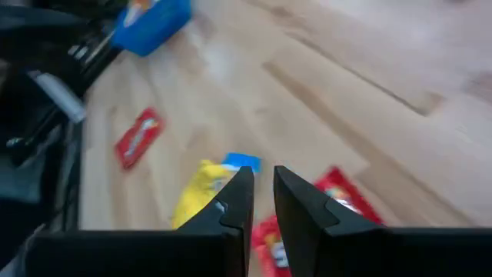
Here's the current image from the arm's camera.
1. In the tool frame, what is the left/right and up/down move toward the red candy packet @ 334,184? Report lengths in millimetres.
The sideways and vertical offset from the gripper's axis to the red candy packet @ 334,184 is 50 millimeters right and 34 millimeters down.
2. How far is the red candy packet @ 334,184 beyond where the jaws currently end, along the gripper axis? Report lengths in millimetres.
Along the tool axis, the red candy packet @ 334,184 sits beyond the tool tip by 51 millimeters.
